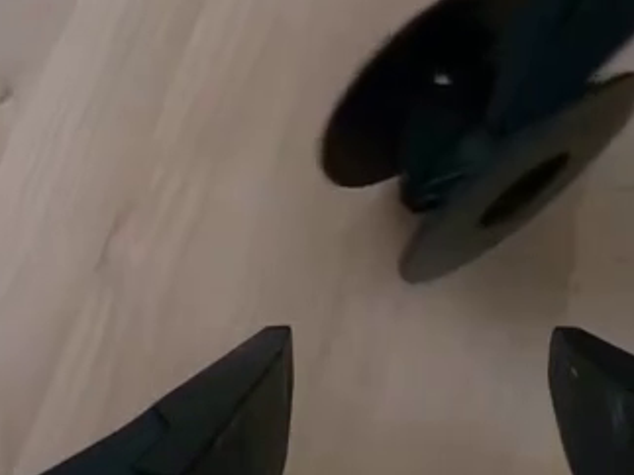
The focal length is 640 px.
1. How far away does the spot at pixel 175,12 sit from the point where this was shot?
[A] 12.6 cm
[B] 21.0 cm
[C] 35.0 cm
[B]
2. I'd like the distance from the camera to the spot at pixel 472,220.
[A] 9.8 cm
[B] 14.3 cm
[B]
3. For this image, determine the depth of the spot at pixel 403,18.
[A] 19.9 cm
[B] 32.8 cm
[A]
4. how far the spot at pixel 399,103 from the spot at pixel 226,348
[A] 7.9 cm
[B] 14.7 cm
[A]
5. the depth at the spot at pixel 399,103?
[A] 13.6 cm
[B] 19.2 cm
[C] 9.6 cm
[A]
